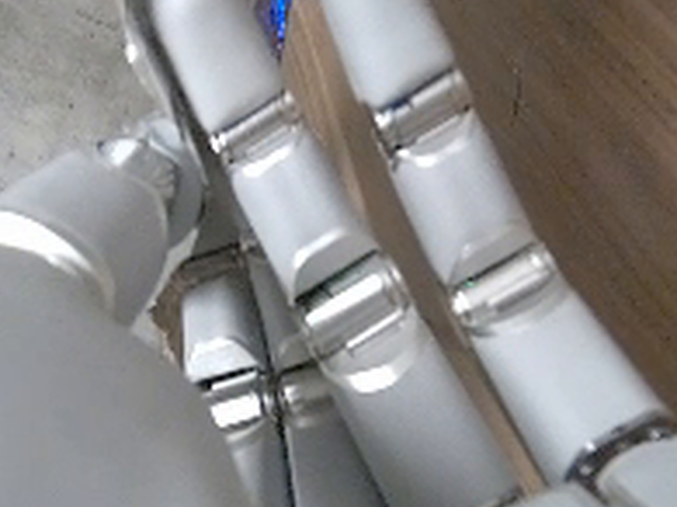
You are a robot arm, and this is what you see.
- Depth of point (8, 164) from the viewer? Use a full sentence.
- Point (8, 164) has a depth from the camera of 1007 millimetres.
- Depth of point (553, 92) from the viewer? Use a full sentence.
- Point (553, 92) has a depth from the camera of 372 millimetres.
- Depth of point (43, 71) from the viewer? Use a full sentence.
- Point (43, 71) has a depth from the camera of 951 millimetres.
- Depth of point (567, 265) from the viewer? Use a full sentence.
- Point (567, 265) has a depth from the camera of 331 millimetres.
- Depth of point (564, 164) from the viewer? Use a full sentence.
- Point (564, 164) has a depth from the camera of 352 millimetres.
